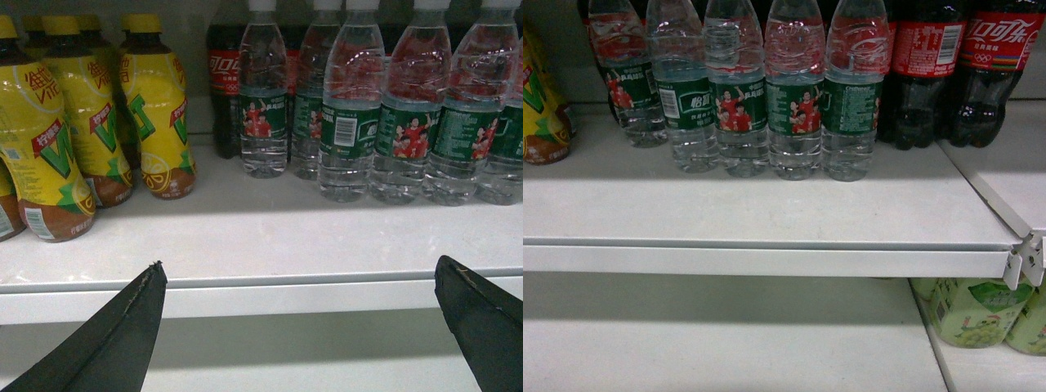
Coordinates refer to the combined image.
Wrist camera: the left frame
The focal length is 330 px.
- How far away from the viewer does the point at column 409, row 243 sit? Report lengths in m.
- Roughly 0.338 m
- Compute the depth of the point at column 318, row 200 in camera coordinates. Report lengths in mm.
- Roughly 412 mm
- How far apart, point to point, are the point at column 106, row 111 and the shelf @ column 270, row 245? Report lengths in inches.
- Roughly 8.8 in
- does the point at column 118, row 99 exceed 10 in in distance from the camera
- Yep
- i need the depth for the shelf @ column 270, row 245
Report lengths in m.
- Roughly 0.334 m
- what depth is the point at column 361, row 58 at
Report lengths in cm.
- Roughly 32.8 cm
